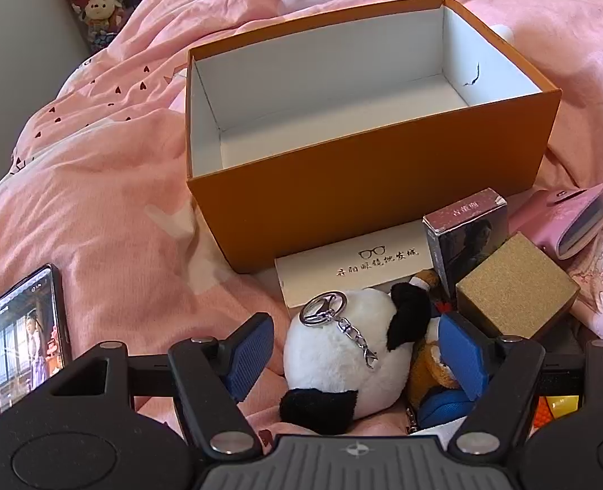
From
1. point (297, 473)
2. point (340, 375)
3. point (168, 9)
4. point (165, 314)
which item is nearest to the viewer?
point (297, 473)

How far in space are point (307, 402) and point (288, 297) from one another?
0.374ft

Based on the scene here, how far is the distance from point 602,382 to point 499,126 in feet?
0.791

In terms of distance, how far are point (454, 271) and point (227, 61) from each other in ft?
0.909

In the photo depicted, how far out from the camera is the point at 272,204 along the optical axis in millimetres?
278

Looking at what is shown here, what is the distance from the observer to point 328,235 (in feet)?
1.043

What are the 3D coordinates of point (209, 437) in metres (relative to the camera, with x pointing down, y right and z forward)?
(0.033, -0.017, 0.066)

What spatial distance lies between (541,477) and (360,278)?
10.22 inches

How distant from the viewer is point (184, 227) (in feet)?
1.095

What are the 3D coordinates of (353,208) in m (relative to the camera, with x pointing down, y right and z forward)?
(-0.026, 0.037, 0.300)

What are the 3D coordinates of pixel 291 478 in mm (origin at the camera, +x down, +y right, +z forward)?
(35, -2, 56)

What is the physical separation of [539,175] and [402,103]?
16.0 cm

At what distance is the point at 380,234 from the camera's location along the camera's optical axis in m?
0.327

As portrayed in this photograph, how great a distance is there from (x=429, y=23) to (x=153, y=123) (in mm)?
304

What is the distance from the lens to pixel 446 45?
0.391m

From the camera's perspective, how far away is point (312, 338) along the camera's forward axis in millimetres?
215

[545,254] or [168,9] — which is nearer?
[545,254]

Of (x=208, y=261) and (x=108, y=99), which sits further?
(x=108, y=99)

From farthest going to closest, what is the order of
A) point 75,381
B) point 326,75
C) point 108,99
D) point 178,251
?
1. point 108,99
2. point 326,75
3. point 178,251
4. point 75,381

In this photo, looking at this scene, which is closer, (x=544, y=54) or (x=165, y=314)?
(x=165, y=314)

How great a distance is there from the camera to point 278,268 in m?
0.320

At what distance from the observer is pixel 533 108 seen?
258 mm

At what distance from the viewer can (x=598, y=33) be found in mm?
323
